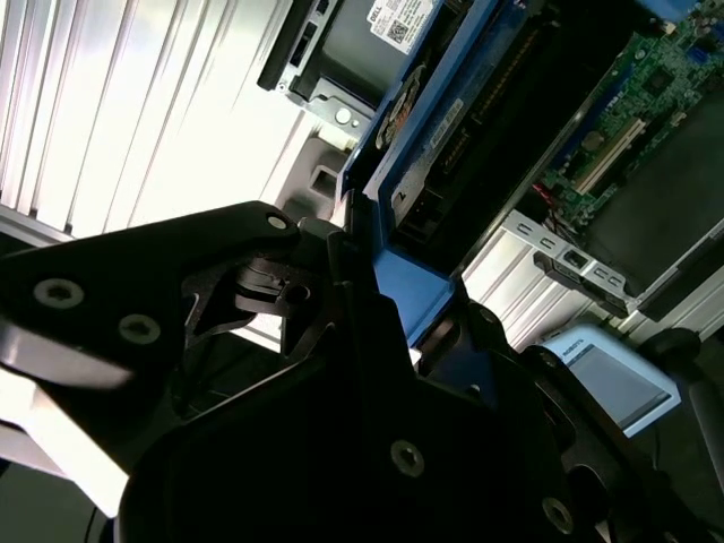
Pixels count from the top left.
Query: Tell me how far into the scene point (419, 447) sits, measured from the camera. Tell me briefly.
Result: Measured from the camera, point (419, 447) is 7.0 cm away.
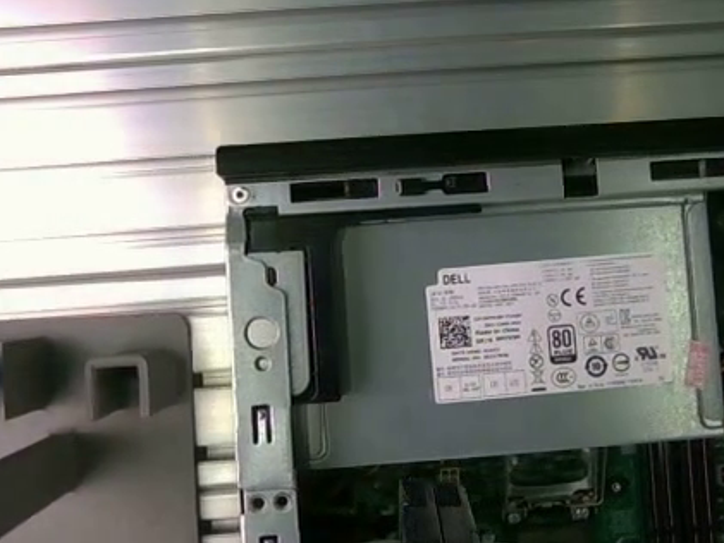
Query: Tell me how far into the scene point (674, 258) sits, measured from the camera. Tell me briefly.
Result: Measured from the camera, point (674, 258) is 21.5 cm away.
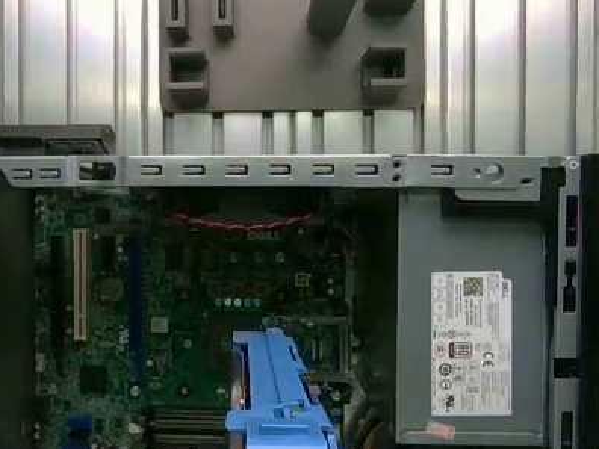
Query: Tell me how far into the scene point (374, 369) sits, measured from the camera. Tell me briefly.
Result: Measured from the camera, point (374, 369) is 38.4 cm away.
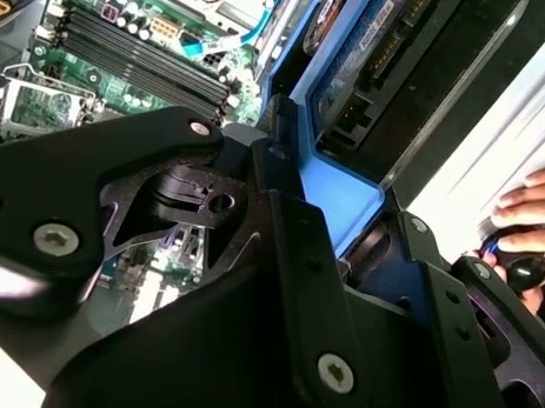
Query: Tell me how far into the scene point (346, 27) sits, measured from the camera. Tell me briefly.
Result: Measured from the camera, point (346, 27) is 15.0 cm away.
